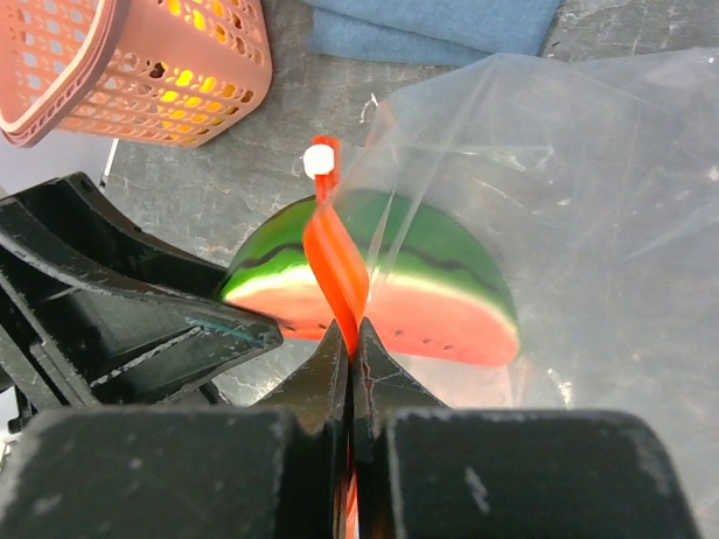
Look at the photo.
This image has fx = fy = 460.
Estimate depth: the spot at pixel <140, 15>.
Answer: 29.5 cm.
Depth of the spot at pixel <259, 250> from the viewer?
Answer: 19.1 cm.
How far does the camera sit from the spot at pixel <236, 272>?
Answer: 19.8 cm.
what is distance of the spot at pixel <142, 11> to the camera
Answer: 29.6 cm.
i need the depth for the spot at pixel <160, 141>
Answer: 43.7 cm.
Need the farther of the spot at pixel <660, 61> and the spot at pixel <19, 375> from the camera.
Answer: The spot at pixel <660, 61>.
